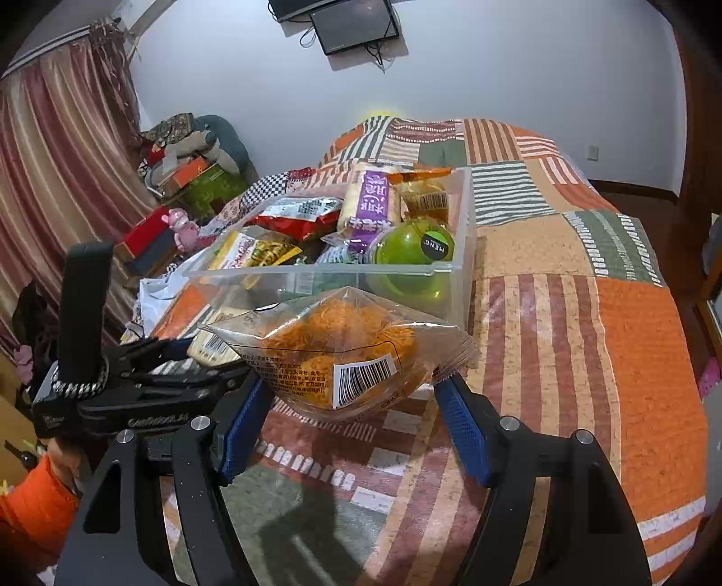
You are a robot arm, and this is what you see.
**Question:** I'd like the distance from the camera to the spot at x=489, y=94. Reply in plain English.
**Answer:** Somewhere near 102.6 centimetres.

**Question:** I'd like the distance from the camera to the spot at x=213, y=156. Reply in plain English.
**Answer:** Somewhere near 143.5 centimetres.

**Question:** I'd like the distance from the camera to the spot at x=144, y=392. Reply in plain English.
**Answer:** Somewhere near 10.7 centimetres.

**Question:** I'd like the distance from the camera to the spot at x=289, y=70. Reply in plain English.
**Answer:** Somewhere near 114.7 centimetres.

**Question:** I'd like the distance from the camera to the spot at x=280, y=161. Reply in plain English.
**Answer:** Somewhere near 162.5 centimetres.

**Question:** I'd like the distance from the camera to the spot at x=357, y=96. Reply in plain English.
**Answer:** Somewhere near 122.6 centimetres.

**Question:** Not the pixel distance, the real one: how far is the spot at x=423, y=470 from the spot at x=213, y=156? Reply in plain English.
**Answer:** It comes to 188.4 centimetres.

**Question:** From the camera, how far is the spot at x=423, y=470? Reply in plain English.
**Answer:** The depth is 12.1 centimetres.

